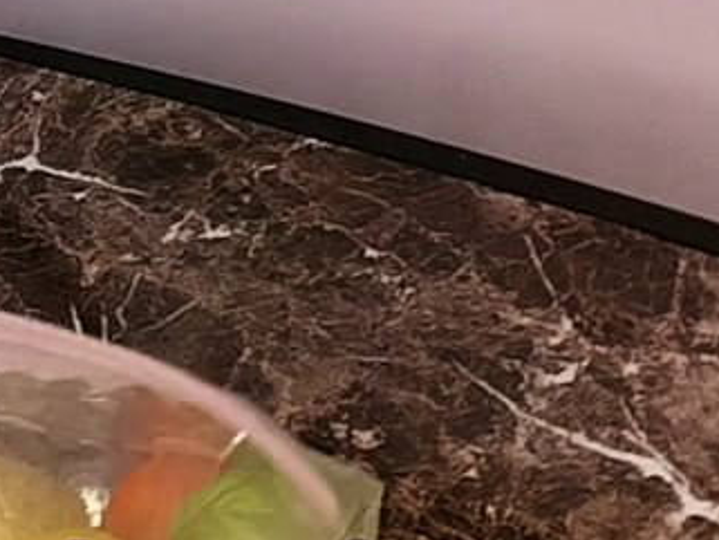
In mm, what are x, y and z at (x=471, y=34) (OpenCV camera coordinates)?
(64, -127, 409)

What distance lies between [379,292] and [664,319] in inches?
6.35

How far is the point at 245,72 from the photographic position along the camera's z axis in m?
0.513

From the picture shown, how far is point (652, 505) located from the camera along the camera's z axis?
0.357m

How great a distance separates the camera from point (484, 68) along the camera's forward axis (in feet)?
1.396

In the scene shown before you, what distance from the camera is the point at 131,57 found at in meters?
0.552

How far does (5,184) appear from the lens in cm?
49.5

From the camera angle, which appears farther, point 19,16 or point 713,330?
point 19,16

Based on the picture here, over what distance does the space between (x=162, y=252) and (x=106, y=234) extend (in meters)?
0.042

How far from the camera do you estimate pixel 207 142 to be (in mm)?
497

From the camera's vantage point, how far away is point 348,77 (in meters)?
0.477

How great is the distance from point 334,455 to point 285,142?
0.210 meters

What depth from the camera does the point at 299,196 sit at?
46.9 cm

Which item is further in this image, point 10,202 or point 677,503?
point 10,202

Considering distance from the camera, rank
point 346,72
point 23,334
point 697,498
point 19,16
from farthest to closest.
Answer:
point 19,16, point 346,72, point 697,498, point 23,334

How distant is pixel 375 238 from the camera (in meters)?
0.449

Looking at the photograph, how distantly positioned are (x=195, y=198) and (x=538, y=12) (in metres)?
0.237

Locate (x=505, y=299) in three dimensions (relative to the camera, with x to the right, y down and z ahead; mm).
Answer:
(81, 17, 423)

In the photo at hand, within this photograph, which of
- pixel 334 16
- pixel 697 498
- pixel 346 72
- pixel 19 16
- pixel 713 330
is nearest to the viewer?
pixel 697 498

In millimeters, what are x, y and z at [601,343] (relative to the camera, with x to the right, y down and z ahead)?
(131, 41, 404)

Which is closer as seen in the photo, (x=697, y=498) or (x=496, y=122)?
(x=697, y=498)

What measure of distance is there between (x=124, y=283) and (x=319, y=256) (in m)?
0.119

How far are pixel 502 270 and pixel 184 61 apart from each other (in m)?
0.274
